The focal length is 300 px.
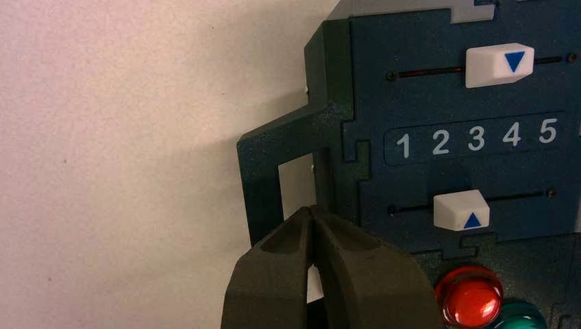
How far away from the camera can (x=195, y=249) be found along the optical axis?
0.222 meters

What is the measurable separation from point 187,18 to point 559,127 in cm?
19.8

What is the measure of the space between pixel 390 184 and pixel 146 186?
0.165m

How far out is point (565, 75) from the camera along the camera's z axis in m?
0.115

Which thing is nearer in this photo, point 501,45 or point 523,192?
point 501,45

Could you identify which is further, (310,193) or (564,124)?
(310,193)

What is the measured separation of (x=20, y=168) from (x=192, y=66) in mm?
138

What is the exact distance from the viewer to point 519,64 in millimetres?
99

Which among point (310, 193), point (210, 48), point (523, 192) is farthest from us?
point (310, 193)

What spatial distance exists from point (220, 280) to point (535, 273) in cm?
19.7

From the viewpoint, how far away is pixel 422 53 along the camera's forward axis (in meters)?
0.110

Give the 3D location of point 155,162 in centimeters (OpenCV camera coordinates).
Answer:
(-9.2, -0.2, 20.2)

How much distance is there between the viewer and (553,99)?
0.117m

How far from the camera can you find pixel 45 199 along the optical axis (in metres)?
0.207

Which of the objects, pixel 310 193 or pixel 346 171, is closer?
pixel 346 171

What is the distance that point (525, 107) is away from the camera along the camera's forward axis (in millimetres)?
118

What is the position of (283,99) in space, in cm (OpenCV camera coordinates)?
(-0.4, -4.3, 19.4)

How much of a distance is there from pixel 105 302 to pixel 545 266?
0.289m

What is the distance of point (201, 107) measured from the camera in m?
0.193

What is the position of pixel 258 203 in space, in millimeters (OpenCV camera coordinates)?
(-13, 16, 124)

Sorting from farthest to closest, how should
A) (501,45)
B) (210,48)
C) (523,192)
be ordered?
(210,48), (523,192), (501,45)

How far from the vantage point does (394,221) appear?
12.9 cm

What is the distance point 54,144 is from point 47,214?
5.3cm
